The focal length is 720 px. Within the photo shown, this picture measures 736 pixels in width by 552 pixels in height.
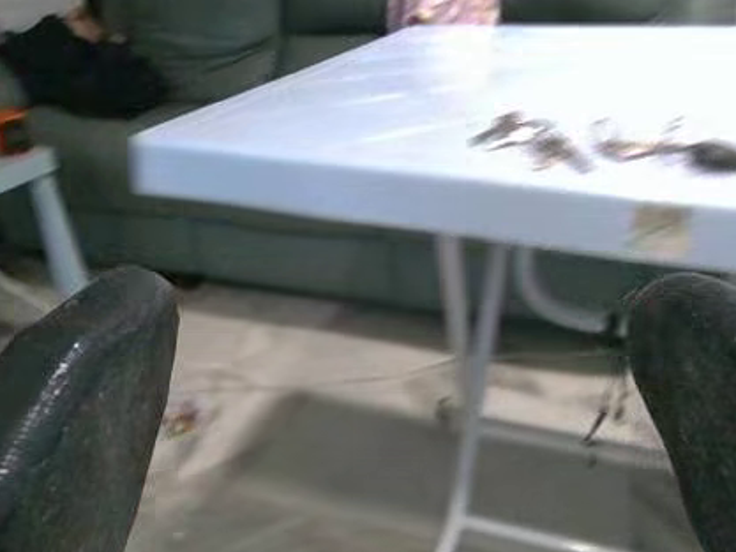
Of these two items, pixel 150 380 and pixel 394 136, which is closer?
pixel 150 380

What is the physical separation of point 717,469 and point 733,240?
0.37 metres

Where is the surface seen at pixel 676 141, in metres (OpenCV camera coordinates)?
(0.215, -0.094, 0.504)

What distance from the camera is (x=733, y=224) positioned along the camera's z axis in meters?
0.41

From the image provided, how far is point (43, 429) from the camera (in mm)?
63

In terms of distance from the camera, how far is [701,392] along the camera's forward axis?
0.277ft

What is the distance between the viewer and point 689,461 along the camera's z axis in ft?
0.29

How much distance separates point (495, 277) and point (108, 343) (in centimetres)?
88.5

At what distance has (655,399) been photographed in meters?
0.10

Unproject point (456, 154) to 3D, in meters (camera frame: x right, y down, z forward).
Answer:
(0.061, -0.084, 0.496)

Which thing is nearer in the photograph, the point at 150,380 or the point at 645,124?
the point at 150,380

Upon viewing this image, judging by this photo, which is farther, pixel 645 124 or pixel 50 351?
pixel 645 124

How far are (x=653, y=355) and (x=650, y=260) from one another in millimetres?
357

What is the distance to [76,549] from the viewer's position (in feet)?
0.23

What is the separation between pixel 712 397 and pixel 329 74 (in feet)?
2.37

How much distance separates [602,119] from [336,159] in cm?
22.1

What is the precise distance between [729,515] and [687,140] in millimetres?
483

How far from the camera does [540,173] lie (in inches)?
18.14

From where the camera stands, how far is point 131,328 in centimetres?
8.1

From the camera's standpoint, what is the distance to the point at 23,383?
66mm

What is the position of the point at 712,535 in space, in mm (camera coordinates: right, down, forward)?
(39, 29, 83)
